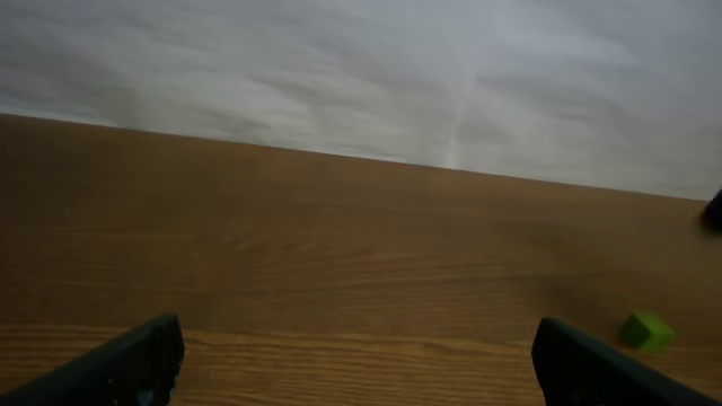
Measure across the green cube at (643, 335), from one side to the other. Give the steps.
Physical span ~ 4.0 cm
Edges: (635, 348), (657, 316)
Apparent span = sqrt((657 - 635)**2 + (348 - 316)**2) = 39 px
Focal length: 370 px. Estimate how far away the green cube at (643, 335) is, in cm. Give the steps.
Distance = focal length * physical span / apparent span = 370 * 4.0 / 39 = 37.9 cm
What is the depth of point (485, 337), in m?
0.33
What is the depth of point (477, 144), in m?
0.67
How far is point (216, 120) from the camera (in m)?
0.60
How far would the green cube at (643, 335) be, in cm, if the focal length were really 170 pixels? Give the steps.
Distance = focal length * physical span / apparent span = 170 * 4.0 / 39 = 17.4 cm
